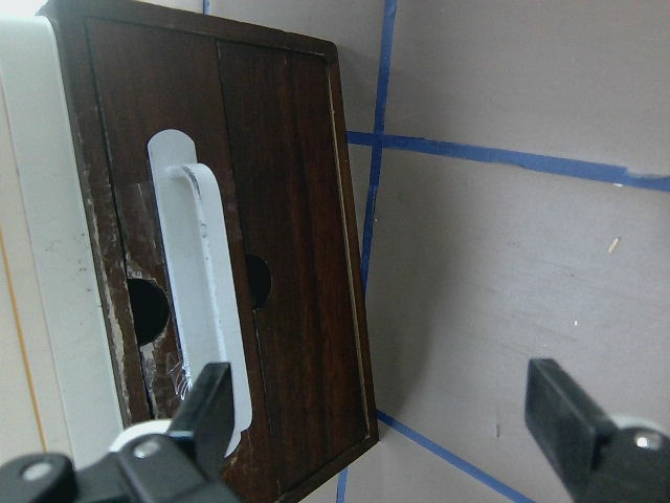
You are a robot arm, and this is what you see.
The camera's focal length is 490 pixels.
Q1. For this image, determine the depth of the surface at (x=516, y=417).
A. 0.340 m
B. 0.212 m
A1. A

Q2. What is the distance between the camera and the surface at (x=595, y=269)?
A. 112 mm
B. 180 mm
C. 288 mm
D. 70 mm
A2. C

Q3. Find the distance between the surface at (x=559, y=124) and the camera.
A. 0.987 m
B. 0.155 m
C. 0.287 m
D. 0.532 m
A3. C

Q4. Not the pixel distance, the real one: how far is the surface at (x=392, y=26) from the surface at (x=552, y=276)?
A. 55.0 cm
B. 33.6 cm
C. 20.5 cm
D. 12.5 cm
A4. C

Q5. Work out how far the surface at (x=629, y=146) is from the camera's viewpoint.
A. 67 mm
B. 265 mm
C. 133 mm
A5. B

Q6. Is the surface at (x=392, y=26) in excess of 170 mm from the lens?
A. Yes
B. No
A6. A

